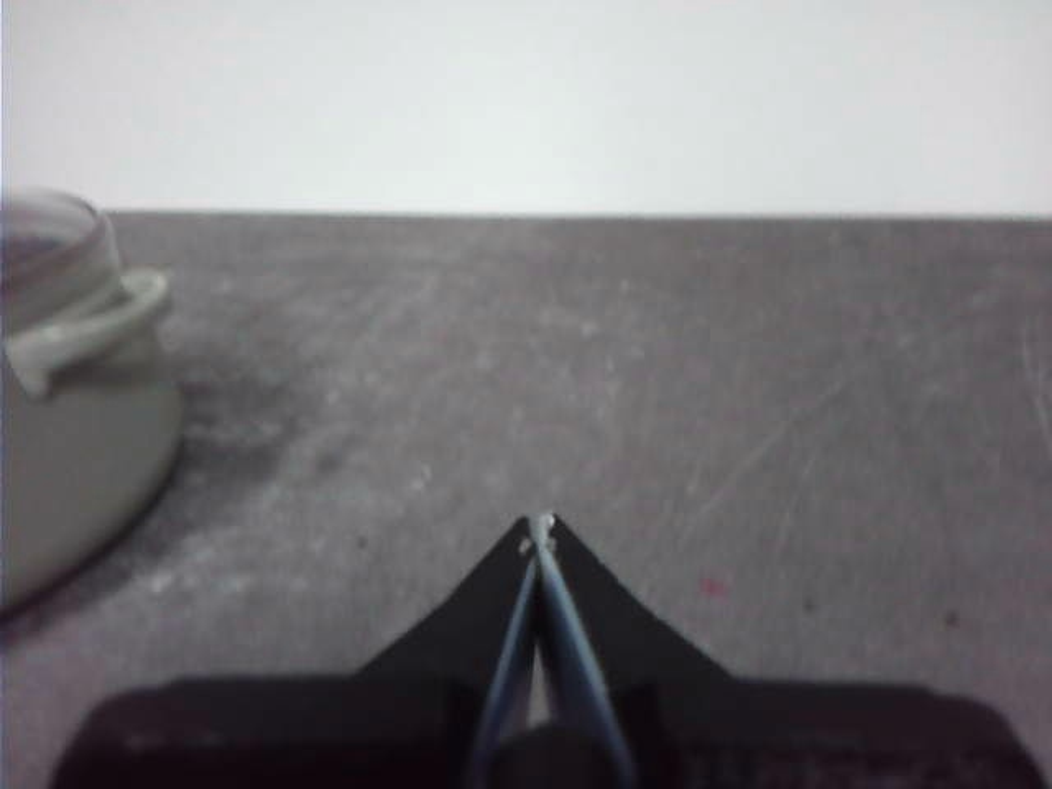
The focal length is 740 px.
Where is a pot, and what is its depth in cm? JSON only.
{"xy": [74, 413], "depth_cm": 30.0}
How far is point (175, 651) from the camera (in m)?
0.296
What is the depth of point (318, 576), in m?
0.329
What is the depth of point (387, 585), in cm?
32.1
